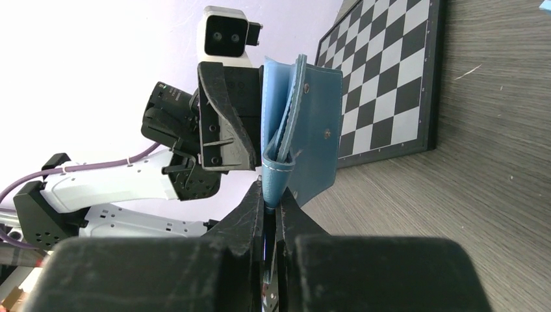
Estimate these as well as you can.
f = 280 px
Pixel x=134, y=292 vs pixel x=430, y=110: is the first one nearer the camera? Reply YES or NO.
YES
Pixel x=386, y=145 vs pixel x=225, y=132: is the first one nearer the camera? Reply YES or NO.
NO
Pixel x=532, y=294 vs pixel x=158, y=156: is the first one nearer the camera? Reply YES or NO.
YES
